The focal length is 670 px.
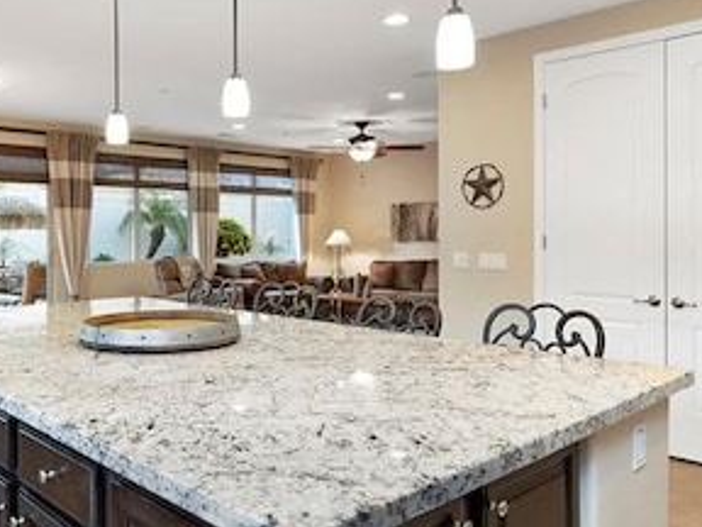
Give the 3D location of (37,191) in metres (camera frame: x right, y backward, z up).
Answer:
(-3.77, -7.56, 0.87)

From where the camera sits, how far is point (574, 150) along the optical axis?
4.41 meters

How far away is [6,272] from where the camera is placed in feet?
24.1

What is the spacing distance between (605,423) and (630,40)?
323 centimetres

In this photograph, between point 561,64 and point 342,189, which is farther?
point 342,189

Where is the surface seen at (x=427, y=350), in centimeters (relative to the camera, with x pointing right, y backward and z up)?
(24, -233, -28)

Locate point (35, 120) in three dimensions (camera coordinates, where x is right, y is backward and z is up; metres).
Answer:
(-3.68, -7.28, 1.66)

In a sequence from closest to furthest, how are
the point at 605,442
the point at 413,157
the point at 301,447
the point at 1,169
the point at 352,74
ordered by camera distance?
the point at 301,447
the point at 605,442
the point at 352,74
the point at 1,169
the point at 413,157

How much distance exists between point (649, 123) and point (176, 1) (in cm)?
282

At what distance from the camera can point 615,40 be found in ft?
13.9

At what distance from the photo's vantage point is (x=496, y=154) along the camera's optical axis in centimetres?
478

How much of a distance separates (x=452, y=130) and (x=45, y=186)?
200 inches

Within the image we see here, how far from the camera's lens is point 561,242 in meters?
4.49

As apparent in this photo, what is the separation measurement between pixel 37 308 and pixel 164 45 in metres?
2.28

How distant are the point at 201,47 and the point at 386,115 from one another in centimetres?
347

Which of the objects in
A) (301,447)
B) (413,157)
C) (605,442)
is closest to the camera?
(301,447)

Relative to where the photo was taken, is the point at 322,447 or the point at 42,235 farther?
the point at 42,235

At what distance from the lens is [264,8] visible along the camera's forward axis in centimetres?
395

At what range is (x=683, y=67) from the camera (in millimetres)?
4006

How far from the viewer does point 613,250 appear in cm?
431

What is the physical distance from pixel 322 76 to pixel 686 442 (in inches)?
147

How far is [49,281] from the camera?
7.61 m

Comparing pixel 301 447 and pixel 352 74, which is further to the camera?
pixel 352 74
